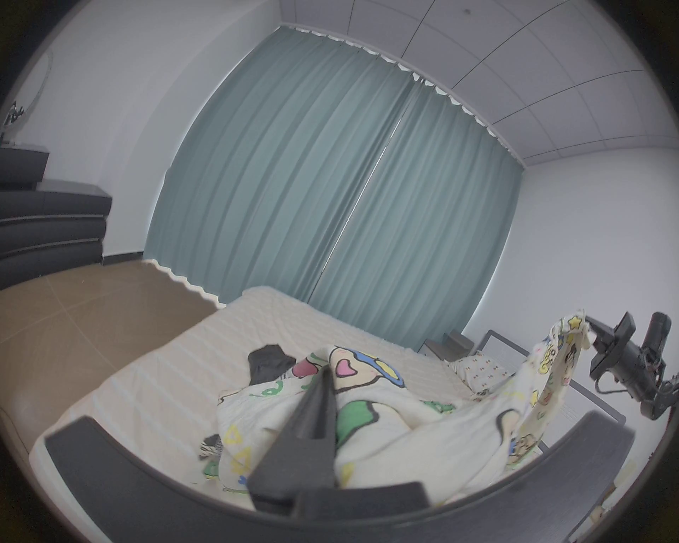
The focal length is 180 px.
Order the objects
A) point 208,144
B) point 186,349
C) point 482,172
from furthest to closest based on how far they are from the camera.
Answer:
point 482,172
point 208,144
point 186,349

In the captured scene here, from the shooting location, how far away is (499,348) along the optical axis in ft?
3.949

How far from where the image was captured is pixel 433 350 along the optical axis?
1.604 m

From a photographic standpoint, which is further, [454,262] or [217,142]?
[454,262]

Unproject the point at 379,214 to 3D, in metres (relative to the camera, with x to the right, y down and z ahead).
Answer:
(0.323, -0.450, 1.404)

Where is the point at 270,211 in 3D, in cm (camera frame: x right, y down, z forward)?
(-52.3, -45.7, 131.6)

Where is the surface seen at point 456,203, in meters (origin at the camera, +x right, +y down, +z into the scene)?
(1.082, -0.624, 1.457)

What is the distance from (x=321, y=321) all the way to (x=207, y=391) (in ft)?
2.722

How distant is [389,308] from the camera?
154.6cm

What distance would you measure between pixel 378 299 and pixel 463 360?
0.913m

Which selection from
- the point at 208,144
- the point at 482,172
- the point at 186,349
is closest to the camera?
the point at 186,349

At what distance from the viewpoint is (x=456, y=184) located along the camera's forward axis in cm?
142.8

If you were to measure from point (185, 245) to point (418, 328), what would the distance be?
226.1 cm

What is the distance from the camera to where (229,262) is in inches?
53.65

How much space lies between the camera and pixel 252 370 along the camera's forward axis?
19.12 inches

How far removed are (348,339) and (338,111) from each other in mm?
1745

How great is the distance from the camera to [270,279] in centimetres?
138.9

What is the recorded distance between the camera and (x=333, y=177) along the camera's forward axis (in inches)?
51.77

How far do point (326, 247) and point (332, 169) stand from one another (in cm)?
61.0

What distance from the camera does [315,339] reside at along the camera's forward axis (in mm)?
890

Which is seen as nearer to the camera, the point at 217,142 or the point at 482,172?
the point at 217,142

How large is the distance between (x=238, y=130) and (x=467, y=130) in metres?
2.194
